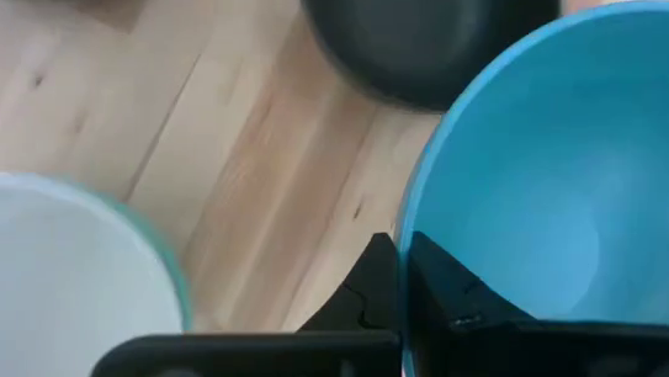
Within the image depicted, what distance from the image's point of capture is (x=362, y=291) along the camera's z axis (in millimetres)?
71

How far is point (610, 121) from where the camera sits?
132 mm

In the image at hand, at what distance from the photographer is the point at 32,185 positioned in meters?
0.173

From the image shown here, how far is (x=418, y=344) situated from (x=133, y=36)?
0.258 m

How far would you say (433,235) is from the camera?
0.126 meters

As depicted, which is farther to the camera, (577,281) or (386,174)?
(386,174)

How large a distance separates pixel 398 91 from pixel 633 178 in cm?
14.2

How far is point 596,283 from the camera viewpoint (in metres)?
0.145

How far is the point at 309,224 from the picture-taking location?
0.892ft

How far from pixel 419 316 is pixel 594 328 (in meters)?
0.045

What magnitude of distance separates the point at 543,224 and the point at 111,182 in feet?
0.796

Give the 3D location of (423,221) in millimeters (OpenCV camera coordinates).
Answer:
(27, 10, 122)

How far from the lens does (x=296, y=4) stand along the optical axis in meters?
0.267

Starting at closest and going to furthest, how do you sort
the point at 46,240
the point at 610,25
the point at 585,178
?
the point at 610,25, the point at 585,178, the point at 46,240

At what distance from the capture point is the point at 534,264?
0.142 meters

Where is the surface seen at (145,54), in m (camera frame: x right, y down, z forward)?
(-0.118, -0.084, 0.255)

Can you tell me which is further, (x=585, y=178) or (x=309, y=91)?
(x=309, y=91)

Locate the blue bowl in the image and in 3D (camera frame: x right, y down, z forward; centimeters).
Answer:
[573,190], at (8.8, 0.1, 14.2)
